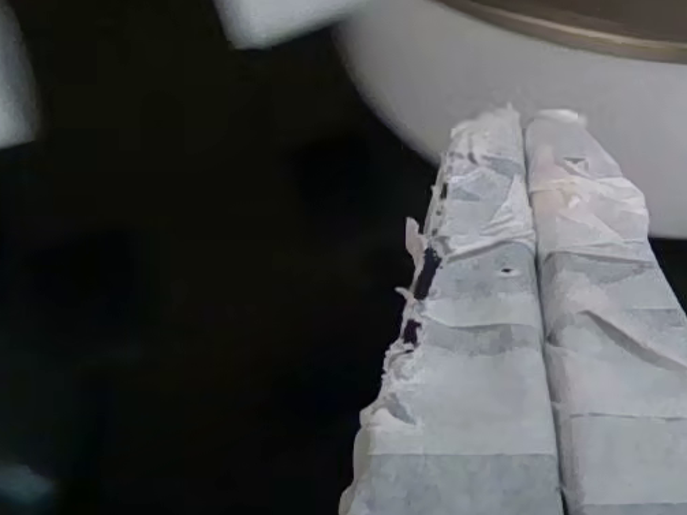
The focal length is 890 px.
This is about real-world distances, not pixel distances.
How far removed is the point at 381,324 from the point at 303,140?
0.105 meters

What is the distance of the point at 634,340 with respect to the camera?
0.093 metres

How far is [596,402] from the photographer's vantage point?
0.086 meters

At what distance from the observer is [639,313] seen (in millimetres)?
95

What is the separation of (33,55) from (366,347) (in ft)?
0.828

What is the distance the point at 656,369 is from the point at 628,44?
19.9 cm

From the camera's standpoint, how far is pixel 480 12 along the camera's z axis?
0.923 feet

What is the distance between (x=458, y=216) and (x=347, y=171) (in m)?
0.289

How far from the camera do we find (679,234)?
1.131ft

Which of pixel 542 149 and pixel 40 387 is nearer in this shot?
pixel 542 149

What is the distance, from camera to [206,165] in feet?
1.354

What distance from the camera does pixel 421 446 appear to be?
8.4 centimetres

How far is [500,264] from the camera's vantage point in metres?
0.102

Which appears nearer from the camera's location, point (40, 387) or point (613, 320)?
point (613, 320)

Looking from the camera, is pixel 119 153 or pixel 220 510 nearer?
pixel 220 510

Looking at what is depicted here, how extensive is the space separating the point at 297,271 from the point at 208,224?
49mm

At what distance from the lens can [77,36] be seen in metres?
0.477

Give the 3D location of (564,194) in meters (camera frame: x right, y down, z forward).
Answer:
(0.029, -0.008, 0.112)

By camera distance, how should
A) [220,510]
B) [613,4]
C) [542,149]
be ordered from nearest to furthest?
[542,149], [220,510], [613,4]

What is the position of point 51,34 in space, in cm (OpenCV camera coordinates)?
(-15.3, -11.8, 48.2)

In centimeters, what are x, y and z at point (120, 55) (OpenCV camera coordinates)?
(-11.2, -10.4, 46.4)

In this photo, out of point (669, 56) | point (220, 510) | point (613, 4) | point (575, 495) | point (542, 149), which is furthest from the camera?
point (613, 4)
